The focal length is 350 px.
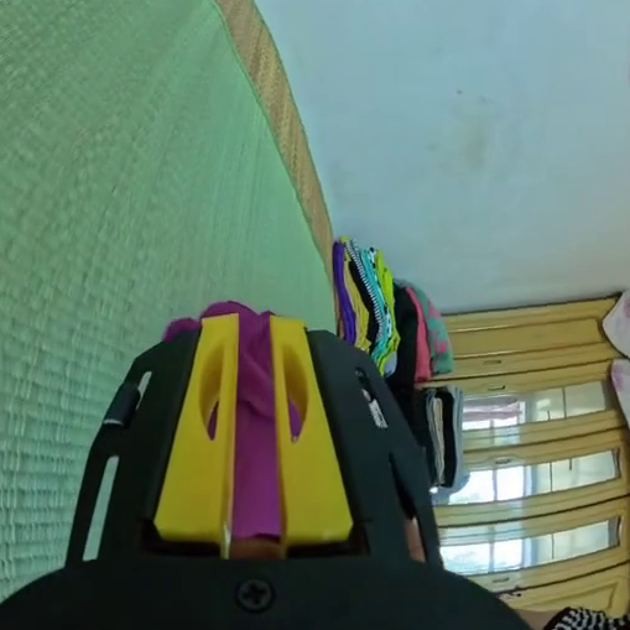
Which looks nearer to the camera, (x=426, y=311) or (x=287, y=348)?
(x=287, y=348)

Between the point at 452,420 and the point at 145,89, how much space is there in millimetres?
1236

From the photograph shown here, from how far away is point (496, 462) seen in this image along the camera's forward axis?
134.8 cm

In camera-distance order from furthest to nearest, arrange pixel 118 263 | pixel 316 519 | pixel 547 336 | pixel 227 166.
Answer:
pixel 547 336, pixel 227 166, pixel 118 263, pixel 316 519

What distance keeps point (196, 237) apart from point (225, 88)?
7.85 inches

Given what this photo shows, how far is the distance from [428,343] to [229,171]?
1117 millimetres

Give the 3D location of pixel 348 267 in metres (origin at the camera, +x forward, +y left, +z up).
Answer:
(0.985, -0.096, 0.132)

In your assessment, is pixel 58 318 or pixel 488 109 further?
pixel 488 109

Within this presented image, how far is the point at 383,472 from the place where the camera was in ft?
0.239

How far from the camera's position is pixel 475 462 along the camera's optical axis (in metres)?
1.368

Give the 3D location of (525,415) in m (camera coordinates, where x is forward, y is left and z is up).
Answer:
(1.385, -0.955, -0.424)

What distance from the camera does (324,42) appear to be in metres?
0.548

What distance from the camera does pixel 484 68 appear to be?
579 mm

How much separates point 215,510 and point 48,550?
0.341 feet

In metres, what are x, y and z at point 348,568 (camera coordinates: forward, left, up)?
(0.050, -0.007, -0.042)

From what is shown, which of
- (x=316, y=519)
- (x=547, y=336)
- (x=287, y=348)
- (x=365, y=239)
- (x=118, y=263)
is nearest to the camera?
(x=316, y=519)

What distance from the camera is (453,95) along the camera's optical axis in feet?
2.124

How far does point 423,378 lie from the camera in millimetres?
1246

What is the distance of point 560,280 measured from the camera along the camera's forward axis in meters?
1.350

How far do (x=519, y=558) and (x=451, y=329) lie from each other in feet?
3.622

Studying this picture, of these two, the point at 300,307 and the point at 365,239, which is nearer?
the point at 300,307

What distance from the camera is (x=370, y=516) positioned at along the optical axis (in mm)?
63

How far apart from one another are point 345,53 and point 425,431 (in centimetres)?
109.4
